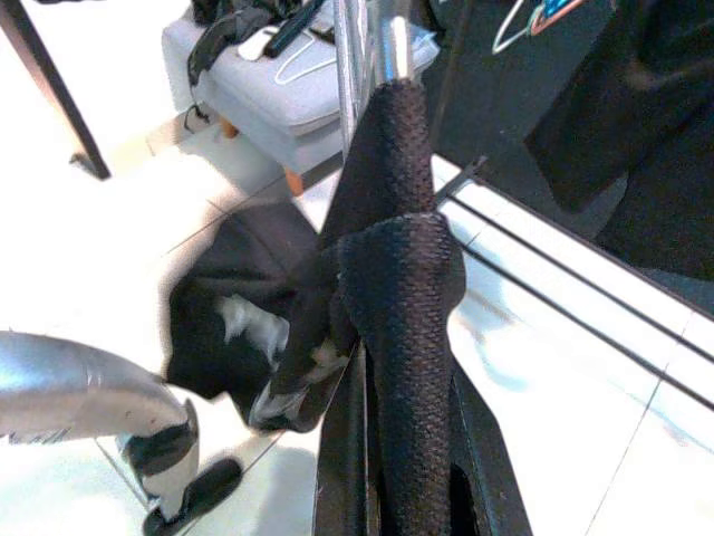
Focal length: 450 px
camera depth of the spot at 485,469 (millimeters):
68
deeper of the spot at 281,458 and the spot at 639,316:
spot at 639,316
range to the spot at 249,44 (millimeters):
1026
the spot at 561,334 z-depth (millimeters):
1007
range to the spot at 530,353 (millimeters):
979
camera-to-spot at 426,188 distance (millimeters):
66
